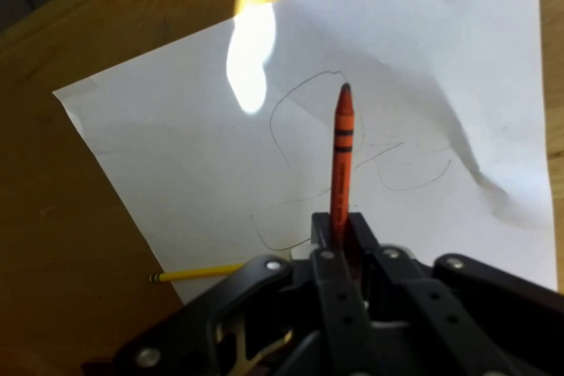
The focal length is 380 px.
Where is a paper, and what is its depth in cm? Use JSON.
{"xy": [169, 157], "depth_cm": 26.7}
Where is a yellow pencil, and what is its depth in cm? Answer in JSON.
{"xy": [201, 272], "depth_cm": 31.3}
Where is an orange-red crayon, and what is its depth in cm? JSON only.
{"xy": [342, 167], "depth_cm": 14.9}
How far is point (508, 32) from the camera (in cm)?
17.6
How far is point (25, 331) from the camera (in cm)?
47.1
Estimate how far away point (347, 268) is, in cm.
11.9
